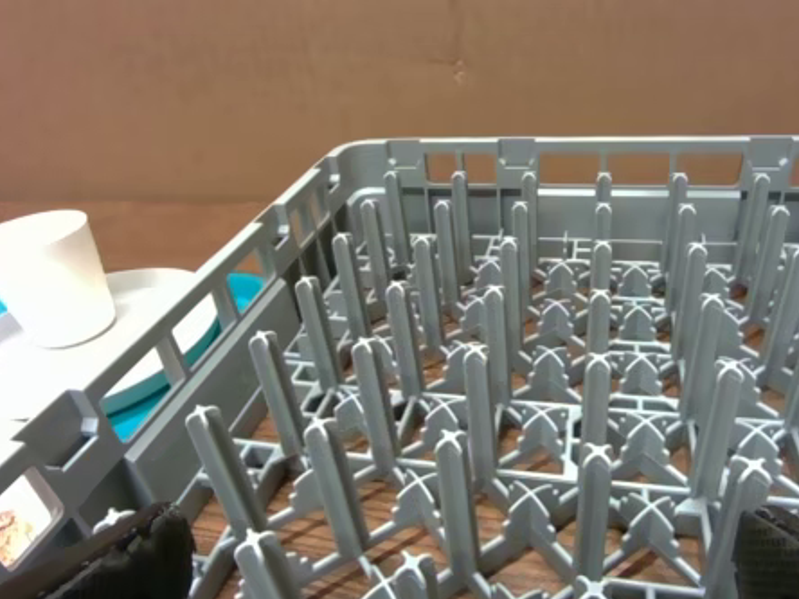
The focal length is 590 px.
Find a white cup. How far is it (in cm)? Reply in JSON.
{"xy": [33, 254], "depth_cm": 38.9}
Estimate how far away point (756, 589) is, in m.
0.089
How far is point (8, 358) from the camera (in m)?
0.431
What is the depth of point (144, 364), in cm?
41.5
